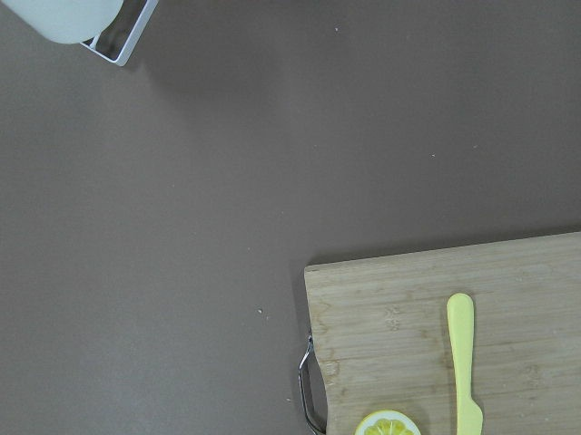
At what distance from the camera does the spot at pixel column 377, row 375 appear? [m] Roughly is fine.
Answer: 0.37 metres
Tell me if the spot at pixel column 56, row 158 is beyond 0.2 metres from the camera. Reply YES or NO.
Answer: YES
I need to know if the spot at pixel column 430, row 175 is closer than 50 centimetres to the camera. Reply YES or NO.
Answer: YES
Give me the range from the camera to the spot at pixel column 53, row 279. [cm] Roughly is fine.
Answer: 40 centimetres
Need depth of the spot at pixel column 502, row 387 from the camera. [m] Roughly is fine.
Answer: 0.37 metres
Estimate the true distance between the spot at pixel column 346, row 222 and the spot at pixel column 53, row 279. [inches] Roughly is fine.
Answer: 11 inches
